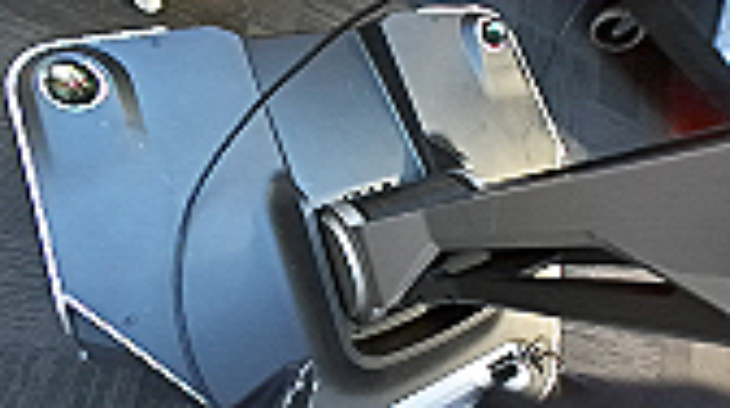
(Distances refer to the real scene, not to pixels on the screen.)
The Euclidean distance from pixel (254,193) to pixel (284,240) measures 2.3 inches.
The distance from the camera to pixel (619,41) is 41.1 inches.
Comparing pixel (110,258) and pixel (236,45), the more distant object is pixel (236,45).
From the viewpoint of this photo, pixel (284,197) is 16.2 inches away.
